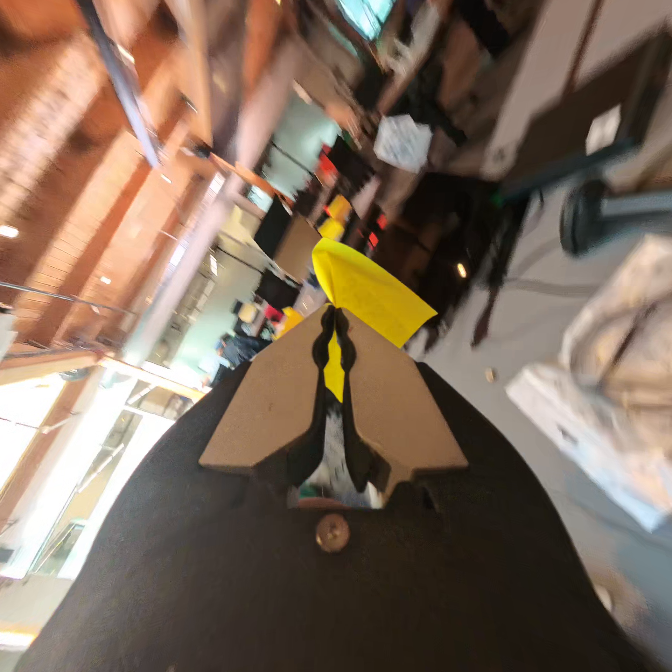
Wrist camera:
Q: Give the 3D distance separating pixel [625, 98] and pixel [42, 578]. Tell me briefly.
A: The vector from pixel [625, 98] to pixel [42, 578] has a length of 858.3 centimeters.
Q: How far does the camera sit from pixel [625, 98]? Tell me briefly.
A: Measured from the camera, pixel [625, 98] is 37.9 centimeters away.
Q: Any idea how far pixel [482, 443] is from pixel [214, 22]? Tell me briefly.
A: The distance separating pixel [482, 443] and pixel [214, 22] is roughly 559.3 centimeters.
Q: Would pixel [214, 22] be farther from the viewpoint than pixel [390, 435]? (yes/no)
A: yes
Q: Report the depth value at pixel [408, 114]. Tell me briefly.
A: From the viewpoint of this photo, pixel [408, 114] is 258.2 centimeters away.
Q: At what distance from the camera does pixel [42, 578] appear? Tell me briefly.
A: The z-distance from the camera to pixel [42, 578] is 498.7 centimeters.
Q: How far is pixel [390, 435] away from pixel [413, 218]? Tell me briefly.
A: In the real scene, pixel [390, 435] and pixel [413, 218] are separated by 63.9 centimeters, point to point.
